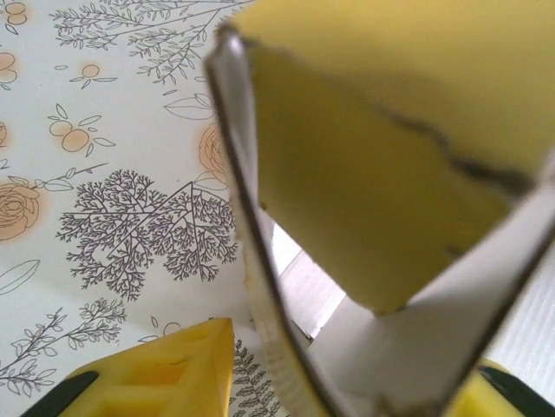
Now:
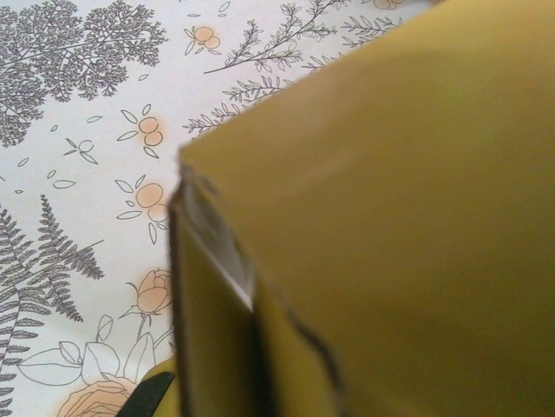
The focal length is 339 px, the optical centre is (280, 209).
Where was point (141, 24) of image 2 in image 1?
out of view
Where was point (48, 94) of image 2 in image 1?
out of view
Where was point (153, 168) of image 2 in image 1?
[9, 41]
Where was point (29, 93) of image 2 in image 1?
out of view
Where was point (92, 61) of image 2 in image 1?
out of view
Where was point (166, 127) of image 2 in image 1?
[31, 12]
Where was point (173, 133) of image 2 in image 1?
[37, 18]
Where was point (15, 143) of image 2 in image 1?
out of view
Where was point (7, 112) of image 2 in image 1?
out of view
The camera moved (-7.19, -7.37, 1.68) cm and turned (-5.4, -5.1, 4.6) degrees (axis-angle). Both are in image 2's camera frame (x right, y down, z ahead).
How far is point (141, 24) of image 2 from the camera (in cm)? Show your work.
Same point in image 1: out of view, so can't triangulate
Depth ~ 18.5 cm
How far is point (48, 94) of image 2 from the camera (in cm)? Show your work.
Same point in image 1: out of view, so can't triangulate
Depth ~ 17.1 cm
